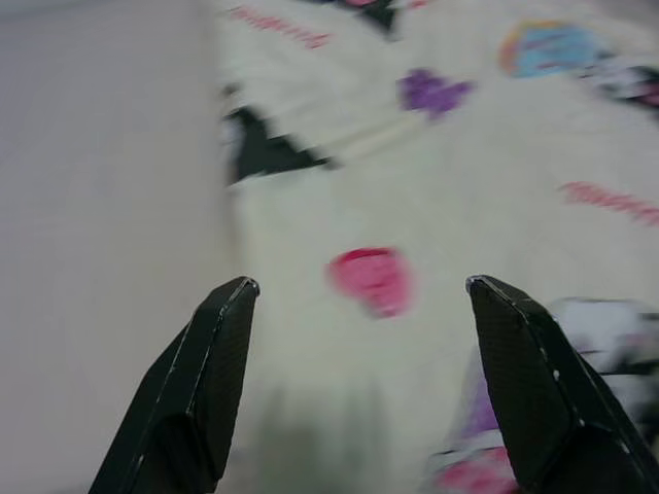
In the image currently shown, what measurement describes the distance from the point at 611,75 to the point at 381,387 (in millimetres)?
489

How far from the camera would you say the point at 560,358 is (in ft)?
0.245

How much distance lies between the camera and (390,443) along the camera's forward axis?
0.304 m

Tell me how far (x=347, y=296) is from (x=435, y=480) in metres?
0.148

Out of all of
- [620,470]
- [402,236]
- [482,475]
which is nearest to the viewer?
[620,470]

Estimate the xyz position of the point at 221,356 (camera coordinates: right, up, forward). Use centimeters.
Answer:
(-2.1, -2.1, 8.2)

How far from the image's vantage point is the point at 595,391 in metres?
0.069

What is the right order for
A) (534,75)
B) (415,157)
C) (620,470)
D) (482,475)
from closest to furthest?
(620,470) < (482,475) < (415,157) < (534,75)

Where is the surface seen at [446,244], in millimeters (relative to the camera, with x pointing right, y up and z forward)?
(103, 1, 386)

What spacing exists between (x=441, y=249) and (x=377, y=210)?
0.072m

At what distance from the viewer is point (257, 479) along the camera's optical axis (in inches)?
11.61

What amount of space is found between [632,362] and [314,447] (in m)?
0.255

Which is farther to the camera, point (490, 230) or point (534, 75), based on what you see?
point (534, 75)

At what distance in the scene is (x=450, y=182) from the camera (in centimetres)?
43.6

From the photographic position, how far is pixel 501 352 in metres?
0.092

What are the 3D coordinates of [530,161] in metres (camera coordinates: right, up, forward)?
(0.211, 0.091, 0.452)

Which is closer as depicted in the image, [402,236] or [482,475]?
[482,475]

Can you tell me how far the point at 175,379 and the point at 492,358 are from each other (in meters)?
0.068

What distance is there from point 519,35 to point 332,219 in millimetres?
419

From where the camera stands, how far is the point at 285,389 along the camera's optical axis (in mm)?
315

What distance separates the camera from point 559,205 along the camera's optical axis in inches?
16.30

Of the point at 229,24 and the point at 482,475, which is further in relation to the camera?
the point at 229,24

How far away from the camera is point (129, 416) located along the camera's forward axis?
67 mm
